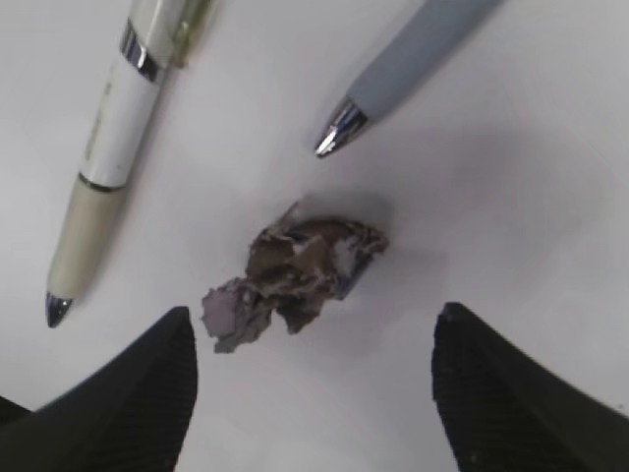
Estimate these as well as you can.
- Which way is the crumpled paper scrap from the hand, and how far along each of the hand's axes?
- Travel 0.4 cm to the left, 1.1 cm up and 0.5 cm forward.
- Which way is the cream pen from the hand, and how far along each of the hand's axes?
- Travel 4.9 cm to the left, 3.9 cm up and 1.8 cm forward.
